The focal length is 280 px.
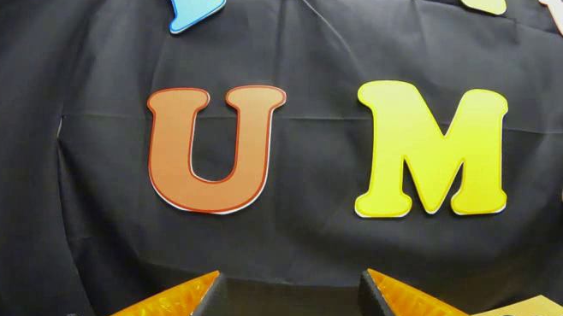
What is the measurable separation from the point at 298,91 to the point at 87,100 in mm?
524

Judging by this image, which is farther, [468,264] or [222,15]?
[222,15]

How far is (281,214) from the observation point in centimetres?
49.0

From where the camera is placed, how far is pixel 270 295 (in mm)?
483

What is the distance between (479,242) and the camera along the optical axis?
1.373 feet

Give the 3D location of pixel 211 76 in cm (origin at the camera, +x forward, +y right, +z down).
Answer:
(55.7, -15.3, -20.1)

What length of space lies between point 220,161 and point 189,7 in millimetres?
498

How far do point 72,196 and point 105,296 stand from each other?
316mm

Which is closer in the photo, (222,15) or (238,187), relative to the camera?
(238,187)

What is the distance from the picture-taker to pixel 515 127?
1.397ft

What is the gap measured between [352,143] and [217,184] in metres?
0.27

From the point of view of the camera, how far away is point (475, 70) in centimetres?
45.1

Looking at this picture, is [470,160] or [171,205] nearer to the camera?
[470,160]

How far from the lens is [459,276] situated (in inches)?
16.80

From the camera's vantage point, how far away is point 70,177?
542 millimetres

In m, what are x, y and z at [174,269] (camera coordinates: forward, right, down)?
(0.510, -0.234, 0.268)

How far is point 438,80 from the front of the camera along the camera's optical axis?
46.0cm

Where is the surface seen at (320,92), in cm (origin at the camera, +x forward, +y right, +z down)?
(50.5, 7.3, -14.3)

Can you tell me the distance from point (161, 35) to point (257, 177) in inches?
20.16

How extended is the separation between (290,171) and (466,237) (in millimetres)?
380

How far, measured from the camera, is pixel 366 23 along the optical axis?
0.50m
